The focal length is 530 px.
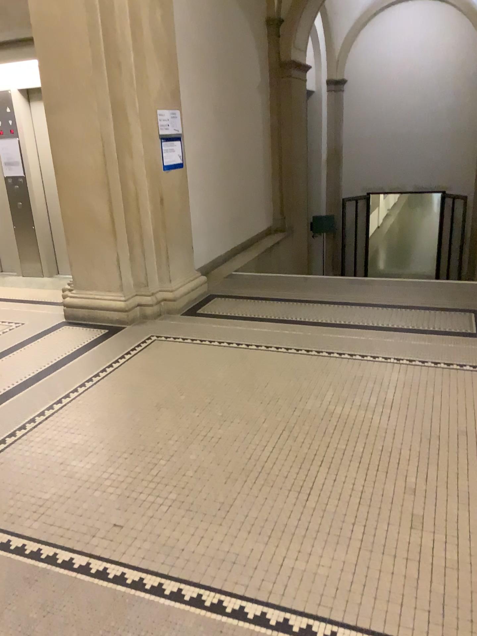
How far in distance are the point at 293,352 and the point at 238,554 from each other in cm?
203

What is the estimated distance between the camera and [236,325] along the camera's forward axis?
454 centimetres

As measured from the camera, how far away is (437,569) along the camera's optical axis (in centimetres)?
196

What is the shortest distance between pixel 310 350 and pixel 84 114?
2.66 m

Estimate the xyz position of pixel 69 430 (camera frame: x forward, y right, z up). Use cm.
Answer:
(306, -97, -69)

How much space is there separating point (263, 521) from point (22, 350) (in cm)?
280

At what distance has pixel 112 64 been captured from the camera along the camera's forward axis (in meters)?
4.33

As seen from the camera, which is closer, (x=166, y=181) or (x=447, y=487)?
(x=447, y=487)

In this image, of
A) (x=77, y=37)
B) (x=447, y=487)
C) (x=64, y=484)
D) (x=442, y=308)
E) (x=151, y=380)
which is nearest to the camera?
(x=447, y=487)

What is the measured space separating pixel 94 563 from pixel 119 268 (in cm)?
316

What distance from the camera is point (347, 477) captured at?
98.5 inches

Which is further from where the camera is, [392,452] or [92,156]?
[92,156]

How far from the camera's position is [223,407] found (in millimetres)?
3219

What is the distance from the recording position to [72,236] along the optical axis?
478 cm

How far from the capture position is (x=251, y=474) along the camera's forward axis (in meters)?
2.56

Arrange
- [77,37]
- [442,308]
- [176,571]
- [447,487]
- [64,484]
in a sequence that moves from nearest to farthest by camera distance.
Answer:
[176,571], [447,487], [64,484], [77,37], [442,308]

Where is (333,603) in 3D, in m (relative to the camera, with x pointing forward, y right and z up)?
(1.84, 0.33, -1.02)

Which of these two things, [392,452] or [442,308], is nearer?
[392,452]

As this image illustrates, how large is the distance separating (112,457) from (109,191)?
8.50ft

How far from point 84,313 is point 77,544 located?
3.03m

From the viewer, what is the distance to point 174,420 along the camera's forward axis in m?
3.11

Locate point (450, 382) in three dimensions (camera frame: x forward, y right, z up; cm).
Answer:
(338, 136, -46)

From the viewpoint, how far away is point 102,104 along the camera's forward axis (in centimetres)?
433
